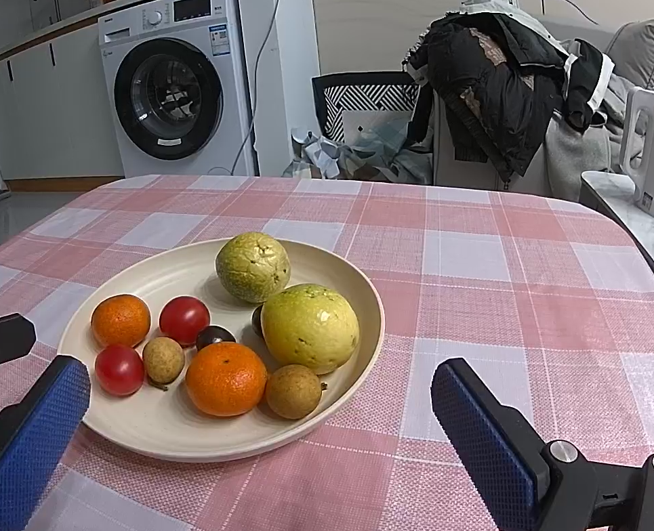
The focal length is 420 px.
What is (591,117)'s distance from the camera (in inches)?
40.17

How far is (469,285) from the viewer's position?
0.330 m

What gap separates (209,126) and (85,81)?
82.4 cm

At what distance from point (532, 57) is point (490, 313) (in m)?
1.096

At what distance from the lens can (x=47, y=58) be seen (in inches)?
64.93

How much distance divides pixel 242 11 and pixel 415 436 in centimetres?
163.9

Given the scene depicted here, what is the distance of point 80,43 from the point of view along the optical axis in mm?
1576

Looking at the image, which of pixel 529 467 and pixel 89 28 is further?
pixel 89 28

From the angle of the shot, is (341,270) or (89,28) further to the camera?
(89,28)

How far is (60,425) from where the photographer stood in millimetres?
82

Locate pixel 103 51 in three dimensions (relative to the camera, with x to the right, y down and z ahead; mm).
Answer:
(-968, -963, 1478)

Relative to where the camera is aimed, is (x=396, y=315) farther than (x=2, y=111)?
No

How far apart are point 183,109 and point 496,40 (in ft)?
4.218

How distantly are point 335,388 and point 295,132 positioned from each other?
5.234 feet

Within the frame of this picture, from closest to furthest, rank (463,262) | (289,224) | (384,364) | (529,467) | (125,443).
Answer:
(529,467)
(125,443)
(384,364)
(463,262)
(289,224)

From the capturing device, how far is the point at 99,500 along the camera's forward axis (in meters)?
0.166

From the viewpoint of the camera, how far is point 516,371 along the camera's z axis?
24.5cm

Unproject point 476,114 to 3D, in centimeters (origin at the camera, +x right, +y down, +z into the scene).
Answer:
(43.6, -41.4, 106.9)

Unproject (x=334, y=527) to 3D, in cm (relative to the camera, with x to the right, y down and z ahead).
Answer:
(0.8, 12.1, 16.5)

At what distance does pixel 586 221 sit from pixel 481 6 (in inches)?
41.61

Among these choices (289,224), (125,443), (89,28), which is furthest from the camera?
(89,28)

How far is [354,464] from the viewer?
0.645 feet

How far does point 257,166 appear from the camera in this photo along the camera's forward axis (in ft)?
5.695
